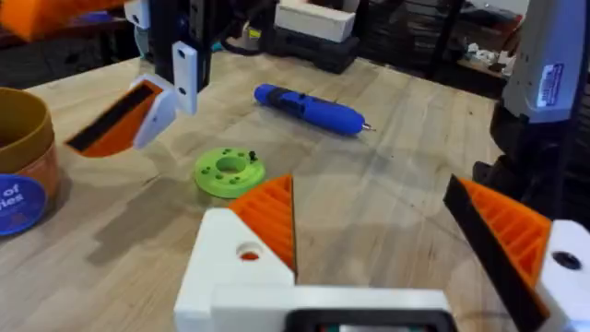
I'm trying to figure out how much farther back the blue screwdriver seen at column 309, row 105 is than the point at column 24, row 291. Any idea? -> 300 millimetres
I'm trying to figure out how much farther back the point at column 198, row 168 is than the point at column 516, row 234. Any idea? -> 289 millimetres
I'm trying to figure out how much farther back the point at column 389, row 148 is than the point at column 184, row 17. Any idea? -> 314 millimetres
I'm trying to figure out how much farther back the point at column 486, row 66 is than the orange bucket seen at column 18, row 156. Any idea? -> 1363 millimetres
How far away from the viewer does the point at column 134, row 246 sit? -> 329 millimetres
